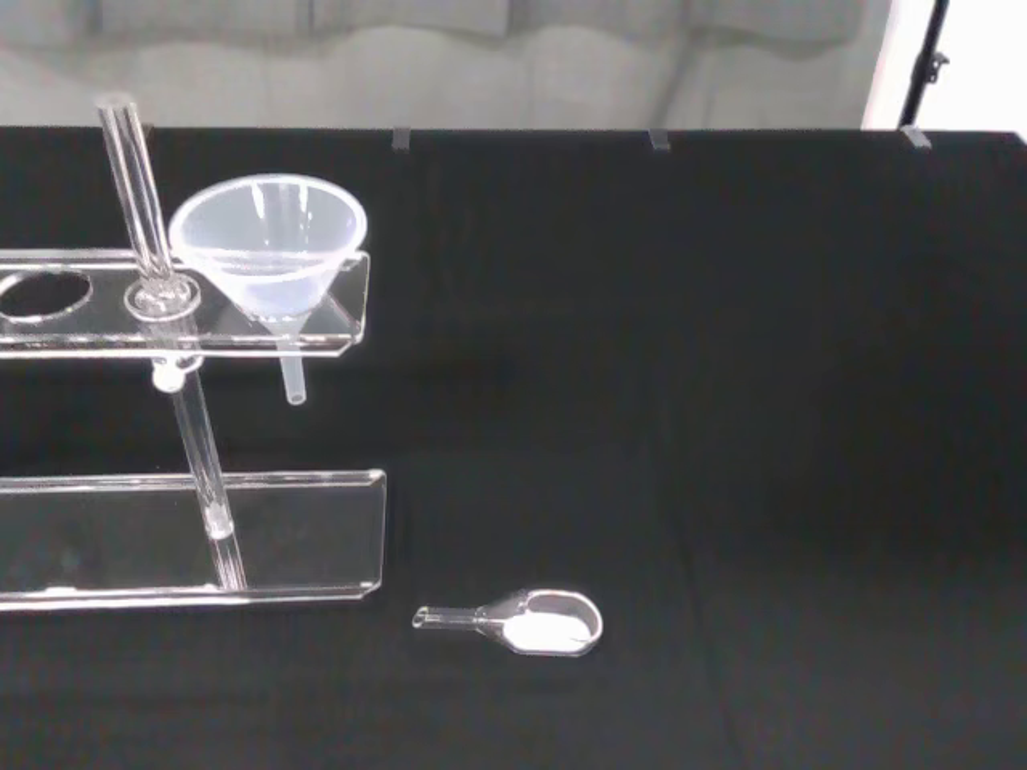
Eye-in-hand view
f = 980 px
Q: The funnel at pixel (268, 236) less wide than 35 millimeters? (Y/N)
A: N.
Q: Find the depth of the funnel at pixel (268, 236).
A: Approximately 495 millimeters.
